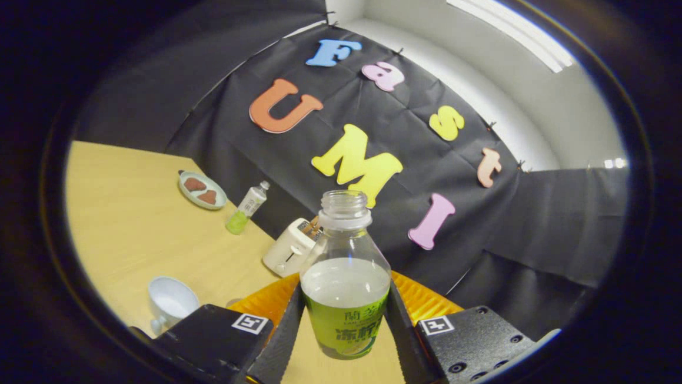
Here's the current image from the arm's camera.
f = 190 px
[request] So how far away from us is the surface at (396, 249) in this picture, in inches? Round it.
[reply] 32
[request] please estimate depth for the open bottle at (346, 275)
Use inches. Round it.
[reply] 4
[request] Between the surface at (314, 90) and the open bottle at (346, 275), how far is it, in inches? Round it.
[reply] 37
